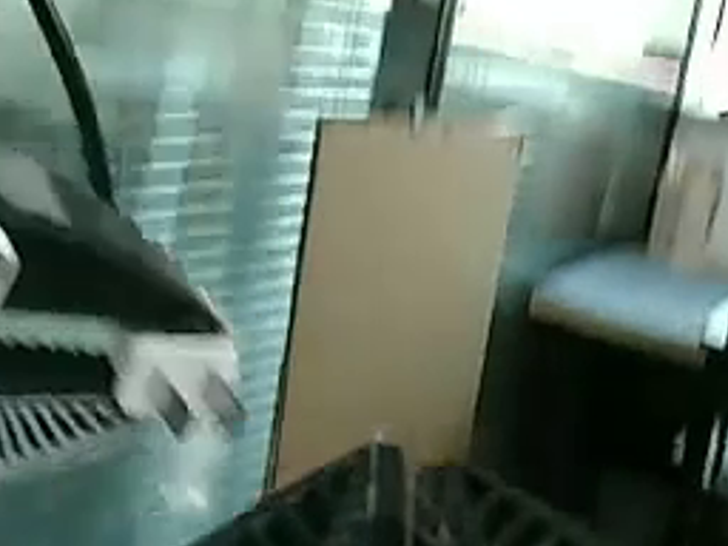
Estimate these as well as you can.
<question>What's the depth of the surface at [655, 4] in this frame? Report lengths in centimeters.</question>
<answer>Around 193 centimeters.</answer>
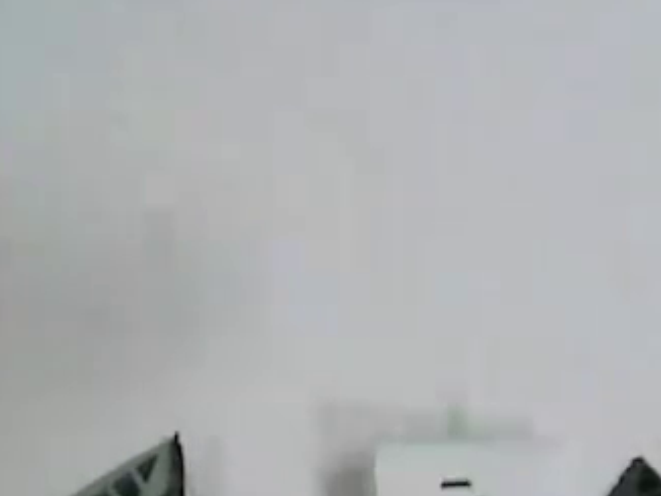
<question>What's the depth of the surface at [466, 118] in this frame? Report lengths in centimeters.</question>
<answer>Around 26 centimeters.</answer>
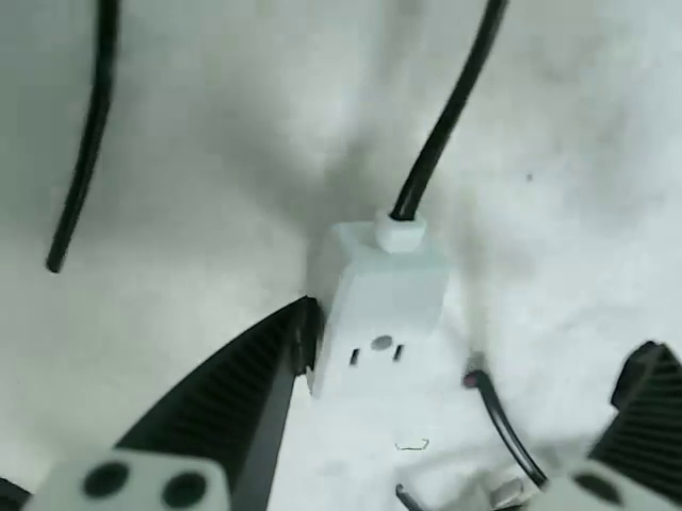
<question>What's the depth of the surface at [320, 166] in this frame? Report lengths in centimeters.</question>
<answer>Around 12 centimeters.</answer>
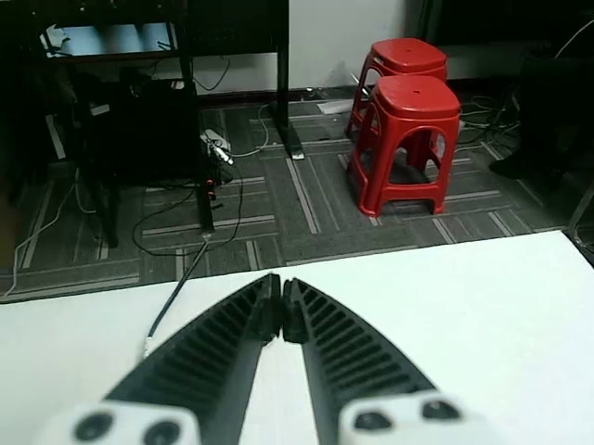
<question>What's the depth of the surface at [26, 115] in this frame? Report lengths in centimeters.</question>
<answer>Around 172 centimeters.</answer>
